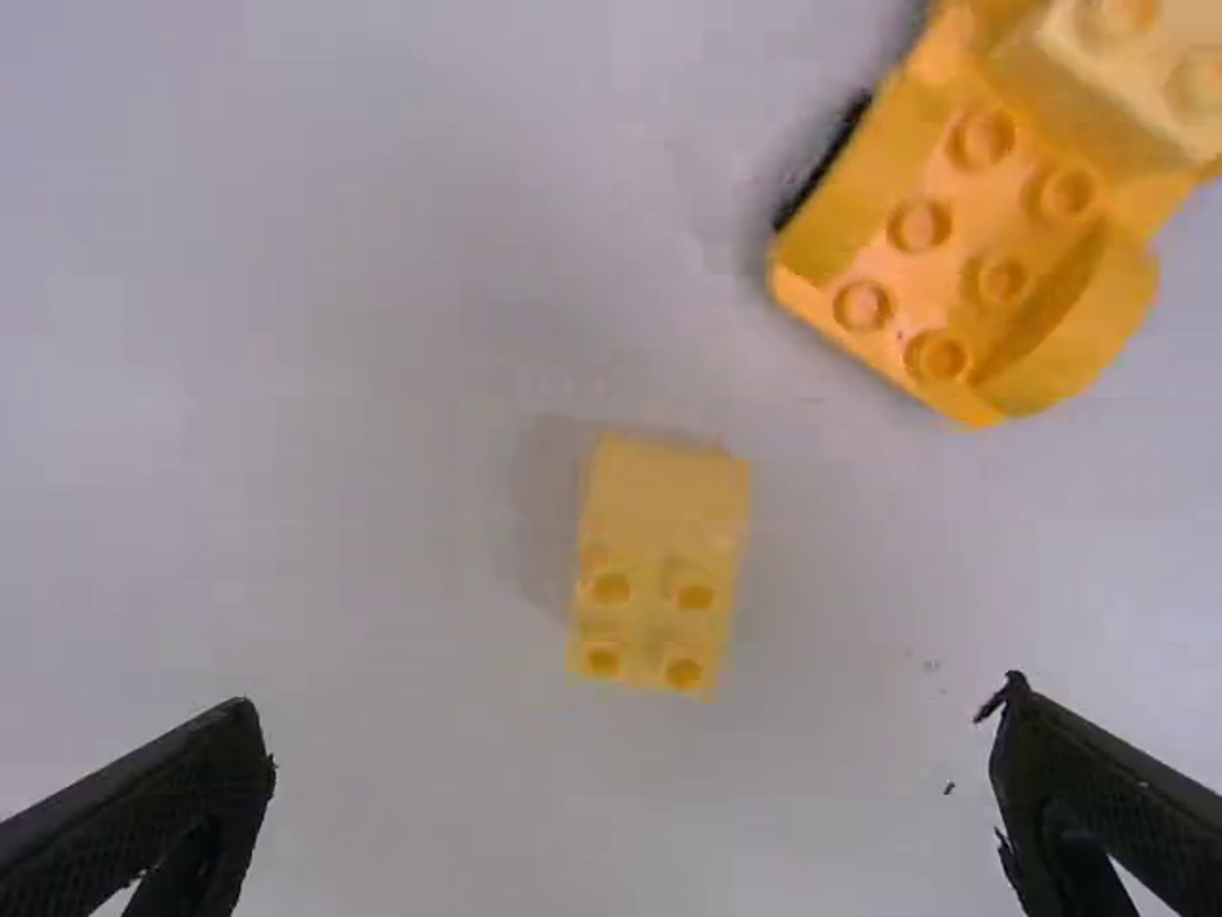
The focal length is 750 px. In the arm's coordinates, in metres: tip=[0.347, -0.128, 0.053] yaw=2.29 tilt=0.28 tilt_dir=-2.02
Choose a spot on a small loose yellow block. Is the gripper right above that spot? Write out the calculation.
Small loose yellow block: pixel (659, 562)
Spot straight below the gripper: (662, 579)
Offset right in the image ≈ 0.000 m
Offset up in the image ≈ 0.003 m
Image right, in the arm's axes = (cos(yaw), sin(yaw)) = (cos(2.29), sin(2.29)) = (-0.659, 0.752)
Image up, in the arm's axes = (-sin(yaw), cos(yaw)) = (-0.752, -0.659)
Move = offset right × image right + offset up × image up = 0.000 × (-0.659, 0.752) + 0.003 × (-0.752, -0.659) = (-0.002, -0.002) m
Goal = tip + move = (0.347, -0.128) + (-0.002, -0.002) = (0.345, -0.130) m
Distance to move = √((-0.002)² + (-0.002)²) = 0.003 m
Lined up (within 0.02 m)? 0.003 < 0.02, so yes
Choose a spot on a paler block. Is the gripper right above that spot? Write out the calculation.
Paler block: pixel (1127, 65)
Spot straight below the gripper: (662, 579)
Offset right in the image ≈ 0.070 m
Offset up in the image ≈ 0.088 m
Image right, in the arm's axes = (cos(yaw), sin(yaw)) = (cos(2.29), sin(2.29)) = (-0.659, 0.752)
Image up, in the arm's axes = (-sin(yaw), cos(yaw)) = (-0.752, -0.659)
Move = offset right × image right + offset up × image up = 0.070 × (-0.659, 0.752) + 0.088 × (-0.752, -0.659) = (-0.112, -0.005) m
Goal = tip + move = (0.347, -0.128) + (-0.112, -0.005) = (0.235, -0.133) m
Distance to move = √((-0.112)² + (-0.005)²) = 0.112 m
Lined up (within 0.02 m)? 0.112 ≥ 0.02, so no
